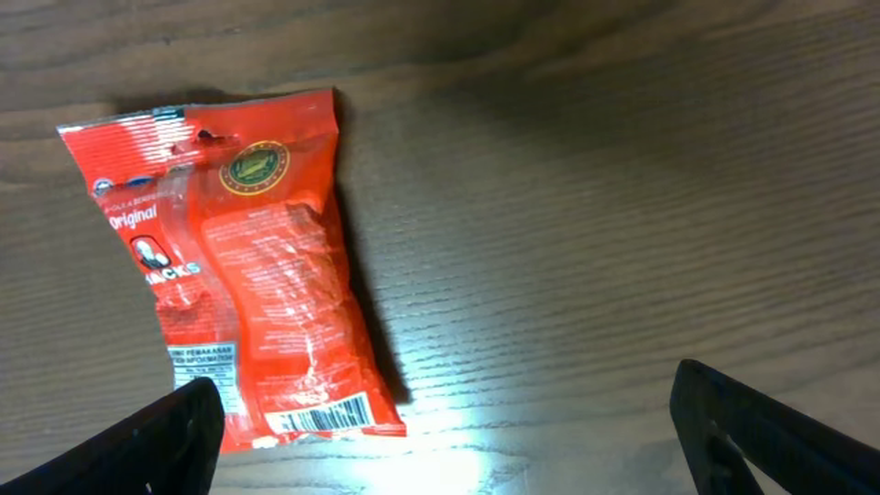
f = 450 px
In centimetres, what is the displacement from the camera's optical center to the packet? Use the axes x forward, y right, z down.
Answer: (18.2, -9.3, -2.8)
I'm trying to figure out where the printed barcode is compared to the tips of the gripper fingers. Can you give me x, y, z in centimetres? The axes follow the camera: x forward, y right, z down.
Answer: (9.7, -3.9, 3.8)
